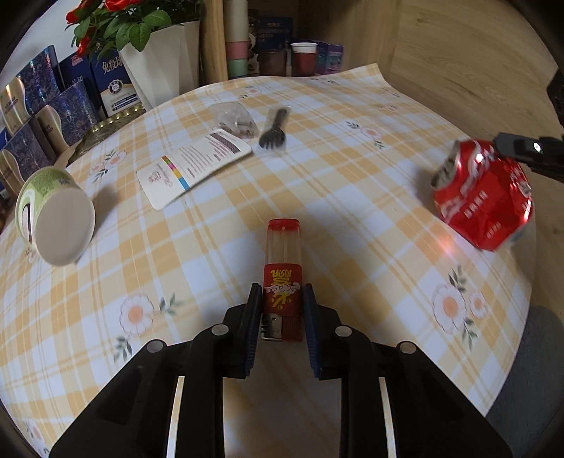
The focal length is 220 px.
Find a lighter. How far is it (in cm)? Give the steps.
Position in the image: (282, 264)
Edges: (263, 279), (301, 279)
Size in pixels = 301 - 263 = 38 px
Physical size ≈ 2.2 cm
Distance from the camera = focal length * physical size / size in pixels = 220 * 2.2 / 38 = 12.7 cm
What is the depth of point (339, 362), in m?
0.067
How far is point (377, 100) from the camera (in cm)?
35.2
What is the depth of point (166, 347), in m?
0.066
